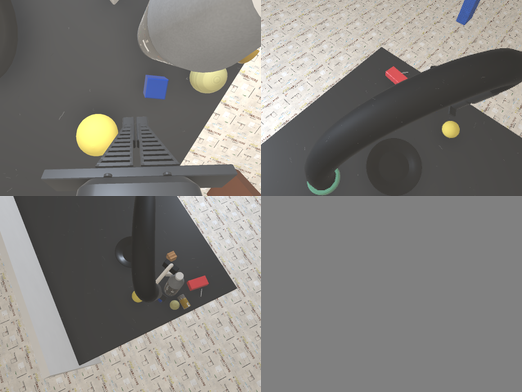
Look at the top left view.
How far off is the bottle seen at (200, 32) from the ball seen at (96, 134)?

15.3 centimetres

How far off is the point at (83, 138) from the point at (73, 47)?

12.0 centimetres

How far off is the block seen at (155, 87) from the point at (213, 191)?

144.9 centimetres

How far off is the point at (18, 28) from the point at (50, 58)?

5.2 centimetres

How far off is the point at (100, 20) from the point at (189, 60)?

15.2 centimetres

Depth-wise, which is further back, the point at (73, 47) or the bottle seen at (200, 32)?

the point at (73, 47)

